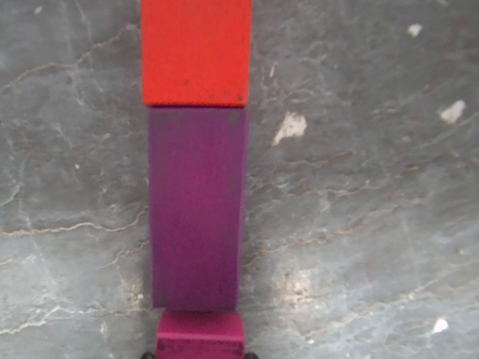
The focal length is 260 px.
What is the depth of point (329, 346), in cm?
10.1
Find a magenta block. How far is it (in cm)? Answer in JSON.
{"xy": [199, 354], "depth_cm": 8.1}
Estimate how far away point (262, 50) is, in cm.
8.3
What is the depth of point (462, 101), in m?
0.08
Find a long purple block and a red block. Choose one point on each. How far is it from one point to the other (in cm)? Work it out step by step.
Long purple block: at (197, 136), depth ≈ 7.4 cm
Red block: at (194, 16), depth ≈ 6.8 cm
Difference across the image ≈ 2.8 cm
Depth difference = 7.4 - 6.8 = 0.6 cm
Straight-line distance = √(difference across the image² + depth difference²) = √(2.8² + 0.6²) = 2.9 cm
